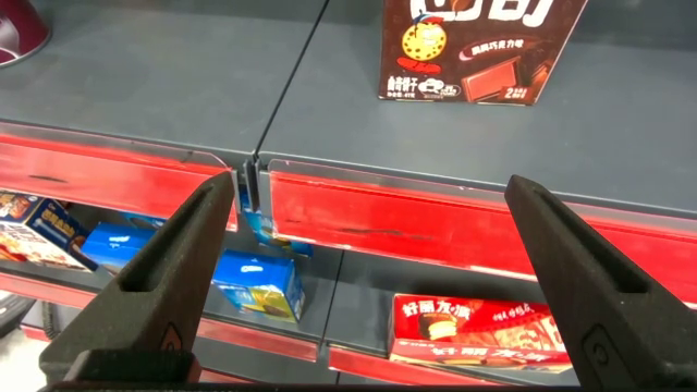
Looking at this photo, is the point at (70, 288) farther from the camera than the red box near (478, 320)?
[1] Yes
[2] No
1

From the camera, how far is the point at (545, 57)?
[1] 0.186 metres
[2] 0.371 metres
1

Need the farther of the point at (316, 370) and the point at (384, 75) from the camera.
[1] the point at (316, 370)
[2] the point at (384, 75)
1

